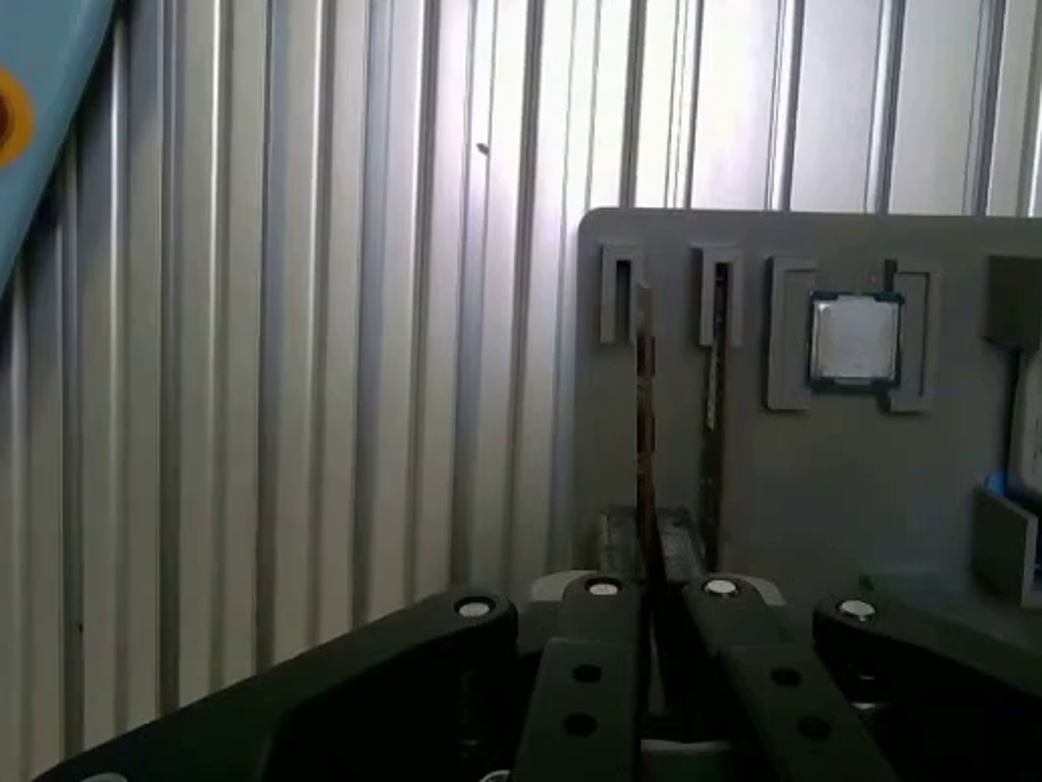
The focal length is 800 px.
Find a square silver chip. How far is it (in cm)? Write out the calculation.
Position in the image: (855, 325)
Opposite edges: (855, 295), (855, 387)
Span in pixels = 387 − 295 = 92 px
Real span ≈ 3.5 cm
Depth = focal length × real span ÷ span in pixels = 800 × 3.5 ÷ 92 = 30.4 cm
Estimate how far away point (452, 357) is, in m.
0.32
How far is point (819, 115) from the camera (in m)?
0.31
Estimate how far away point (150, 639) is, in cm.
32.8
